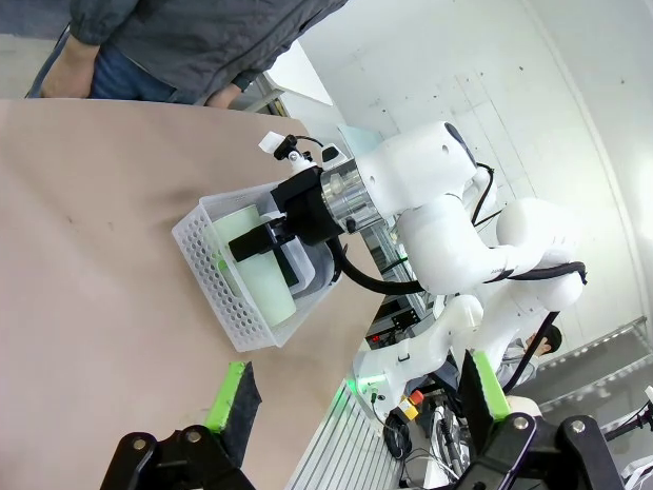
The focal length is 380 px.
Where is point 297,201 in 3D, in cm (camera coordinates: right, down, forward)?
(-3.3, -5.0, 43.4)

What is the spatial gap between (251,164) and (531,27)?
2917mm

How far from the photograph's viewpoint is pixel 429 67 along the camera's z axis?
2803 mm

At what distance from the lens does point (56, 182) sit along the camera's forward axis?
0.35 meters

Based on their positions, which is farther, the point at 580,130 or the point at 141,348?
the point at 580,130

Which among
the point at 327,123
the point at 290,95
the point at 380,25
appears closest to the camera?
the point at 290,95

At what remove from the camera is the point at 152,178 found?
0.50 metres

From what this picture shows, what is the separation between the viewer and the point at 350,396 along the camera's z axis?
939 millimetres

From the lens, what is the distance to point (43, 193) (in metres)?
0.33

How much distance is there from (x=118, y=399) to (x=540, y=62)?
3291mm

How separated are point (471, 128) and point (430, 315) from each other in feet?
5.33

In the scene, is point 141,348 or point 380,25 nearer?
point 141,348

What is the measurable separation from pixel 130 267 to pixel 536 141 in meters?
3.03

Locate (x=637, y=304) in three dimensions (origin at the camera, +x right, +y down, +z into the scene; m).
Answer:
(2.728, 0.483, 2.519)

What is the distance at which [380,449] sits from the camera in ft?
3.10

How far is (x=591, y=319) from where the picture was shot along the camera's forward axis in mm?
2728

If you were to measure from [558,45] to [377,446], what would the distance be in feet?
9.90

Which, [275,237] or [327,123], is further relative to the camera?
[327,123]

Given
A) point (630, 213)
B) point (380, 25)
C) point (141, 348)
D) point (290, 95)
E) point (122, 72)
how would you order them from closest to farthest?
point (141, 348)
point (122, 72)
point (290, 95)
point (630, 213)
point (380, 25)

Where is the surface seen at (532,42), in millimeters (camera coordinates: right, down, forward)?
(1629, -1647, 2445)

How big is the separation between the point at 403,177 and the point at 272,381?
349 mm

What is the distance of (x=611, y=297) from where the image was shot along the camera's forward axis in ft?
8.59

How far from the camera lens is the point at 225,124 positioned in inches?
29.07
